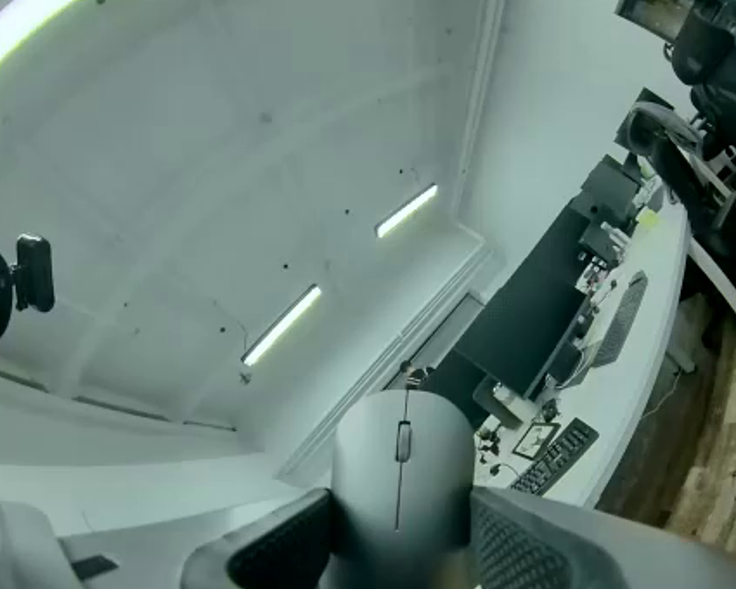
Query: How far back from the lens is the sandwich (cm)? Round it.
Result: Sandwich not found.
